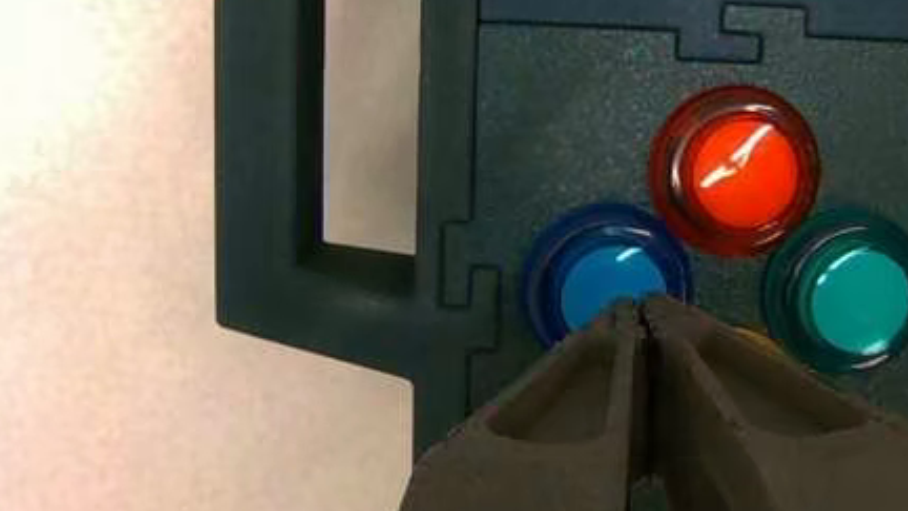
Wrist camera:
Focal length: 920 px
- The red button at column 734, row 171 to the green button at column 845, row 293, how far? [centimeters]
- 3.2 centimeters
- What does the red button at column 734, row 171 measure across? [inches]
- 1.3 inches
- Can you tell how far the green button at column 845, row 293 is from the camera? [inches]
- 6.7 inches
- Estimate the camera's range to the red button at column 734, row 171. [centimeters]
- 16.6 centimeters
